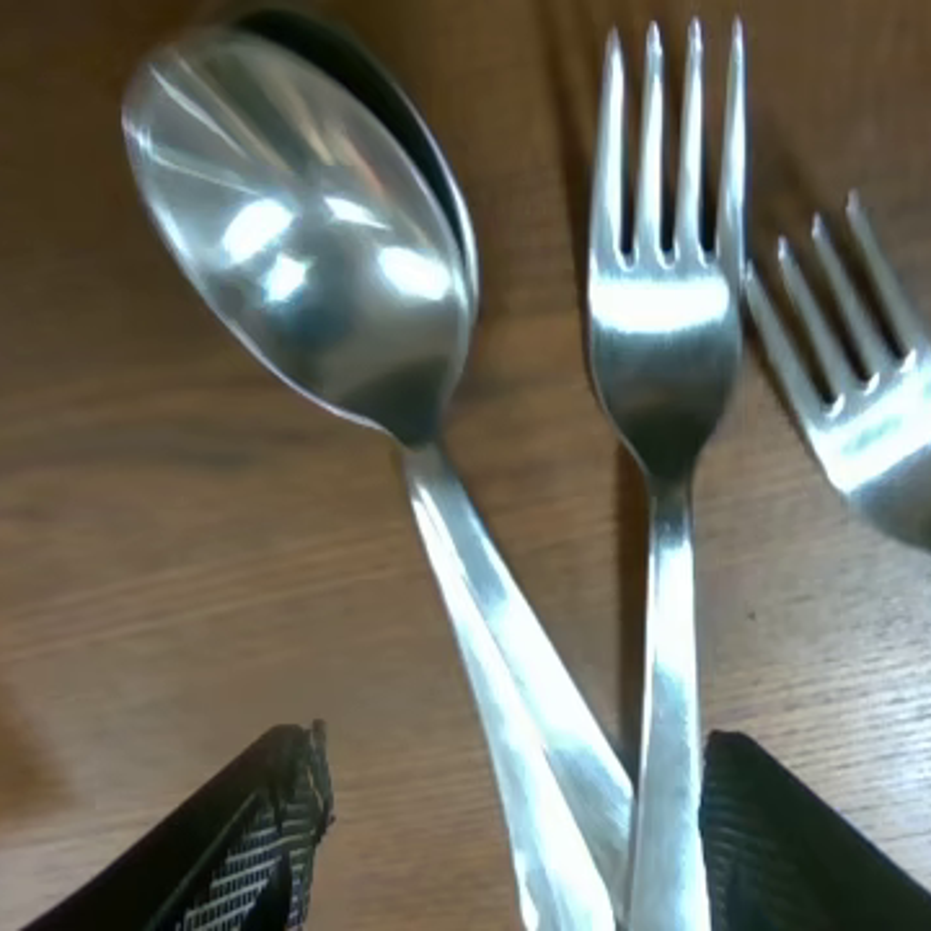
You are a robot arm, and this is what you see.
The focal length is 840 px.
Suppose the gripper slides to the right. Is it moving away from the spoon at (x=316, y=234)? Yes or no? Yes
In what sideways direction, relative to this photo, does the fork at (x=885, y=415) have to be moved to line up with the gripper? Left
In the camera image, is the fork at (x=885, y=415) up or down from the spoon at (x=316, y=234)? Down
